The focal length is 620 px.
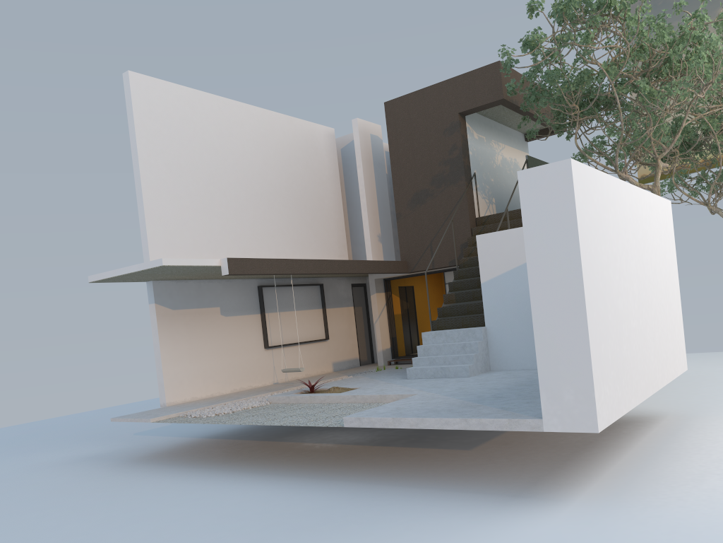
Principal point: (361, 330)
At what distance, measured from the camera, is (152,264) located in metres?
8.95

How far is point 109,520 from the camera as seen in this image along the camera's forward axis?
21.6ft

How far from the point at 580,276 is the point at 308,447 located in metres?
5.30

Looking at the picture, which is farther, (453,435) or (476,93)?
(476,93)

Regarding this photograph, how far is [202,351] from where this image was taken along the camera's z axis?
1149cm

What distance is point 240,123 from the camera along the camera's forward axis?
41.6ft

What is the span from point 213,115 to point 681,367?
30.7 ft

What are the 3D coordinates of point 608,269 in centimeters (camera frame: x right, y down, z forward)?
(237, -58, 597)

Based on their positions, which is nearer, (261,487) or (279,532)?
(279,532)

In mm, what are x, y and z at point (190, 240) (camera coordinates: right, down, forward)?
(-3136, -1661, 11463)

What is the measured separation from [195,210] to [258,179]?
1.90 meters

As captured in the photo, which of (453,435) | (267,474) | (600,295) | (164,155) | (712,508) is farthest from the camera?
(164,155)

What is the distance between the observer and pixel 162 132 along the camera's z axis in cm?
1114

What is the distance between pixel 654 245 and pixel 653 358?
4.77 feet

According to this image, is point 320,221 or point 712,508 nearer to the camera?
point 712,508

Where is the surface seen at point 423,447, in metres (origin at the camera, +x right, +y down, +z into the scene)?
(0.85, 1.60, 8.54)

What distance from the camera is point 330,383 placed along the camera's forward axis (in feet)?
36.4

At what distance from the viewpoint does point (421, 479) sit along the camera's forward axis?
22.7ft

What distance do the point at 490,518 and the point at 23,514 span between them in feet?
17.7

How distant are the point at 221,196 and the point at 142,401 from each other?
979 cm

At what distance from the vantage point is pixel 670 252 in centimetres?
836

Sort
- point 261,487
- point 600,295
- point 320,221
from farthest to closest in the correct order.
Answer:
point 320,221 > point 261,487 > point 600,295

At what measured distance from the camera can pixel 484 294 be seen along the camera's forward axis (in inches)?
404
